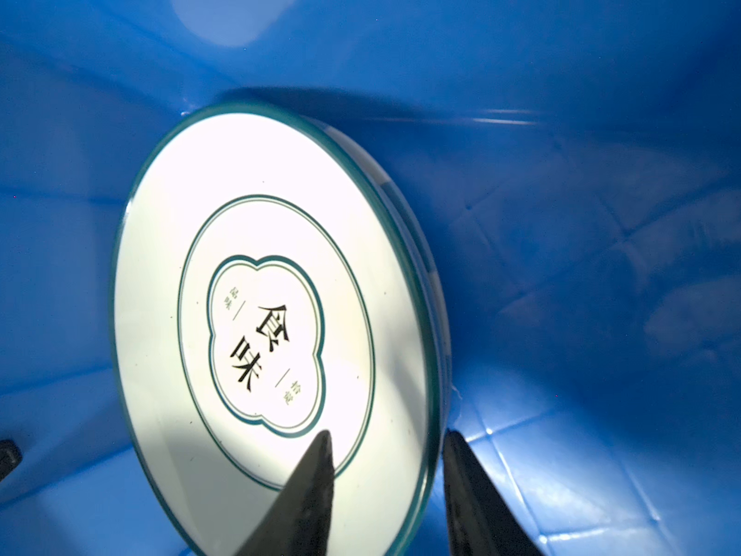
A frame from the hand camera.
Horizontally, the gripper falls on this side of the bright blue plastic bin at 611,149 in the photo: left
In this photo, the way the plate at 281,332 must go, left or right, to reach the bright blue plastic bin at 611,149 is right.
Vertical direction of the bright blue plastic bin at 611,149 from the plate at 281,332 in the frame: up
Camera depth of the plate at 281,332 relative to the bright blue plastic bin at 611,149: farther.
